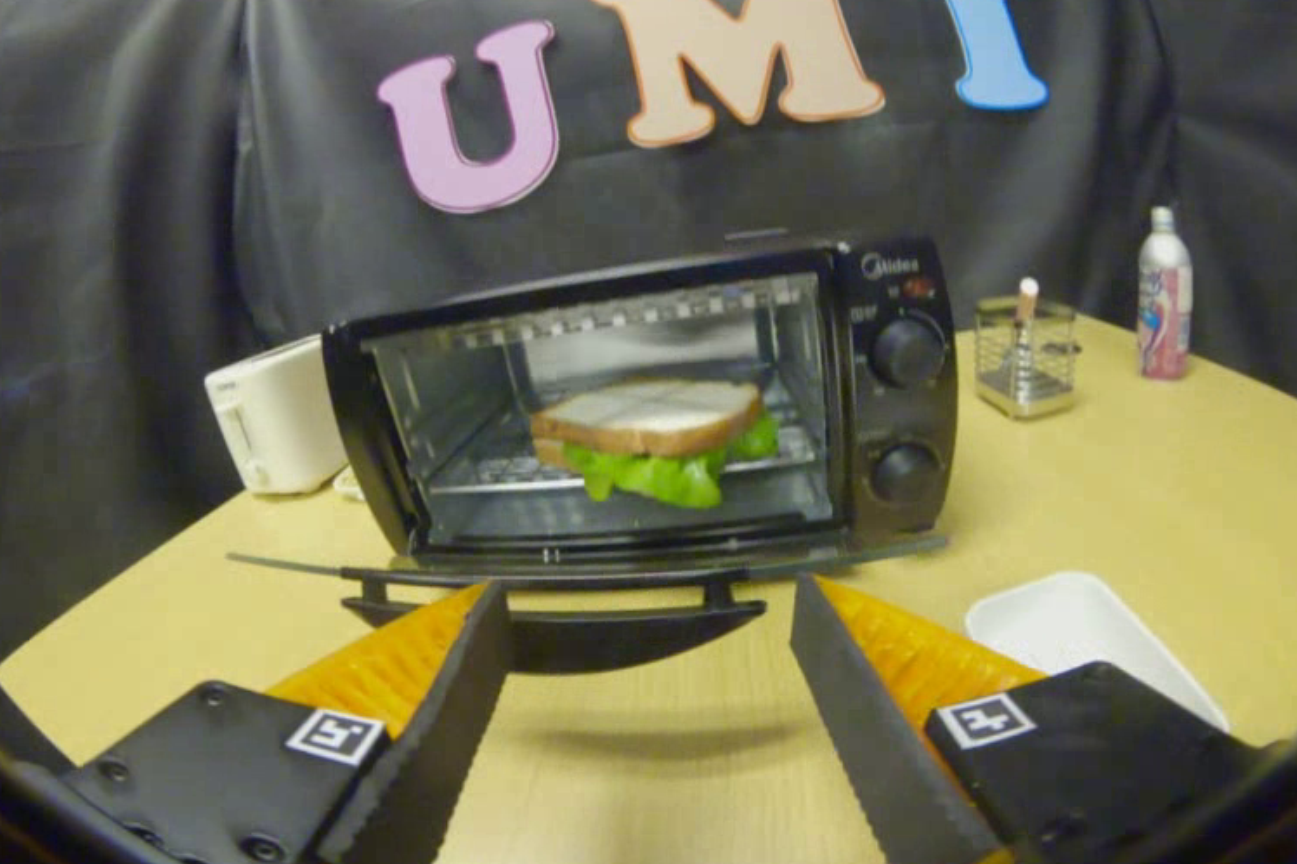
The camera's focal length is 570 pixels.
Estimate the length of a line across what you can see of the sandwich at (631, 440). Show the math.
Actual size ≈ 14.5 cm
Opposite edges: (533, 436), (778, 447)
Apparent size = √((778 - 533)² + (447 - 436)²) = 245 px
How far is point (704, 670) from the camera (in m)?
0.24
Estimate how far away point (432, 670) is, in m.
0.09
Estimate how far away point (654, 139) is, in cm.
68.9
